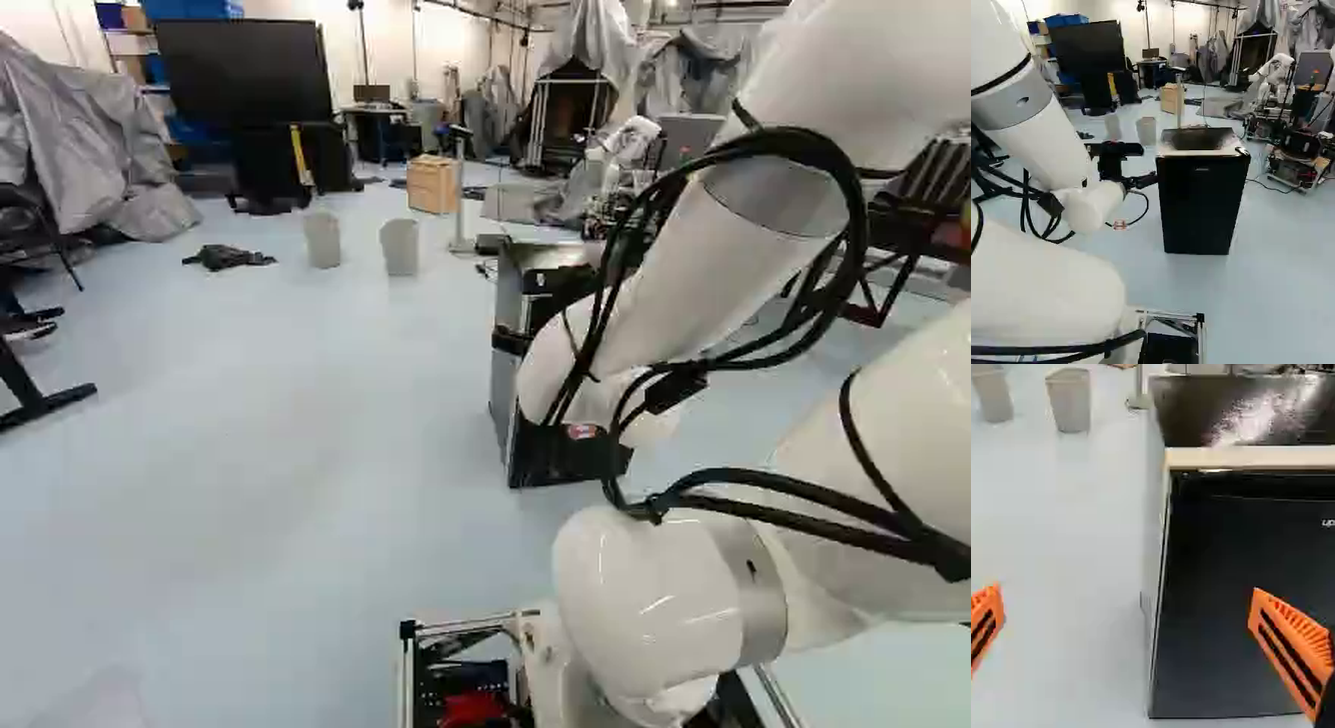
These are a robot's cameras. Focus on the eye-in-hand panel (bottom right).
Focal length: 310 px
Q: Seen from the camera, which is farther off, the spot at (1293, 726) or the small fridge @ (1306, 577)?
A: the spot at (1293, 726)
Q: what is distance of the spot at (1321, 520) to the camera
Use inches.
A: approx. 16.2 inches
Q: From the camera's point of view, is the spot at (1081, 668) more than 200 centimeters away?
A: no
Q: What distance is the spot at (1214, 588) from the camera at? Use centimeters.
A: approx. 50.4 centimeters
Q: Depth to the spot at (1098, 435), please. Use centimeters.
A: approx. 221.9 centimeters
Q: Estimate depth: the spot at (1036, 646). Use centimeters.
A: approx. 102.0 centimeters
